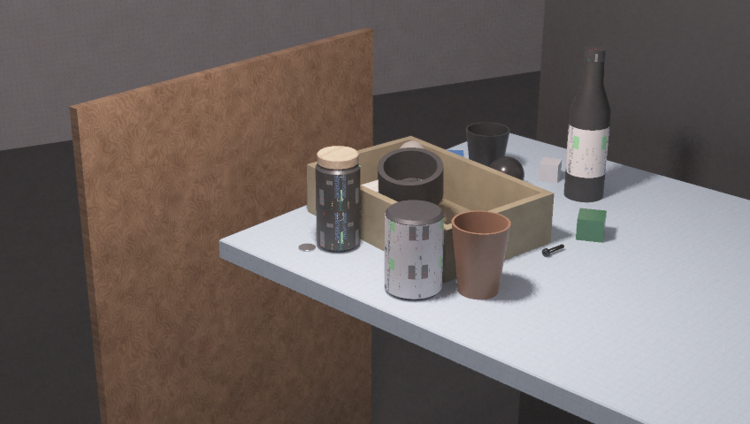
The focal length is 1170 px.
The surface at (524, 200) appears at a camera distance of 158 centimeters.
The nearer to the camera, of the cup at (486, 141) and the surface at (483, 30), is the cup at (486, 141).
Between the surface at (425, 206) and the surface at (447, 194), the one that comes first in depth is the surface at (425, 206).
